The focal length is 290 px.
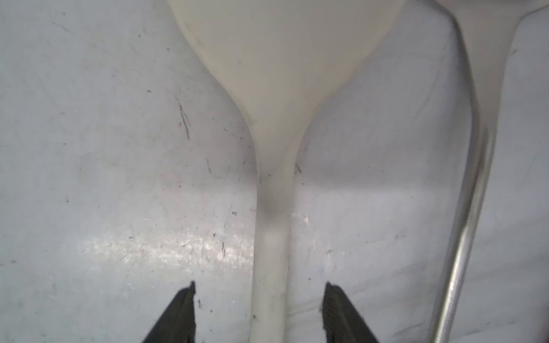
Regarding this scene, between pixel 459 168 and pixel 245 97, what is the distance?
0.100 metres

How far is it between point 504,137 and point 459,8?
5.6 centimetres

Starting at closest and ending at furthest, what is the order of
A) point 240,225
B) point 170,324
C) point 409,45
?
point 170,324
point 409,45
point 240,225

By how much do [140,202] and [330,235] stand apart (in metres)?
0.090

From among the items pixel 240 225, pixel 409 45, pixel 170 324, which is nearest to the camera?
pixel 170 324

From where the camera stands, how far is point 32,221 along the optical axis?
12.9 cm

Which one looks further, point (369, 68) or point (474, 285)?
point (474, 285)

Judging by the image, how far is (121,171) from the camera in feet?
0.407

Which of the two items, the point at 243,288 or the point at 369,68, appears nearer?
the point at 369,68

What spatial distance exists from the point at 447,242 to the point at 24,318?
0.212 metres

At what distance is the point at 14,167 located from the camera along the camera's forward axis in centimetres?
12.0

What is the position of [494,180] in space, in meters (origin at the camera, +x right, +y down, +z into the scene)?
(0.098, 0.003, 0.135)

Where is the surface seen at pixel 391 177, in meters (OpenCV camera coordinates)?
(0.051, 0.002, 0.132)

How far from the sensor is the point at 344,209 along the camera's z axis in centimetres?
13.6

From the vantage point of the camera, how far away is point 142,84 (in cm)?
11.3

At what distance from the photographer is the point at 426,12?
11.2 cm

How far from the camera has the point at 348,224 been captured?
138 mm

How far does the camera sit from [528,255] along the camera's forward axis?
147 mm

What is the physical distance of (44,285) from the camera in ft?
0.458

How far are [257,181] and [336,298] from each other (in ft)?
0.185

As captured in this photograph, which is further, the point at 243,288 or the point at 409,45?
the point at 243,288

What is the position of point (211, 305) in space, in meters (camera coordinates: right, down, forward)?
(-0.032, 0.062, 0.148)

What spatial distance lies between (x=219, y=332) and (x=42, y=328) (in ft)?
0.297
